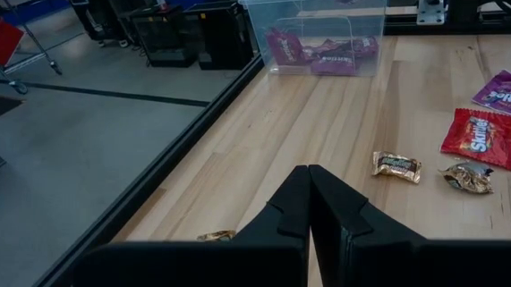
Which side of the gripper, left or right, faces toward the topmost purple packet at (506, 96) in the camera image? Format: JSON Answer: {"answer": "right"}
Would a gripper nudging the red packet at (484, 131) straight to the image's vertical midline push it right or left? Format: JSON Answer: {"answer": "left"}
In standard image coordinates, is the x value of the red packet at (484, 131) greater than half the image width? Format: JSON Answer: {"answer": "yes"}
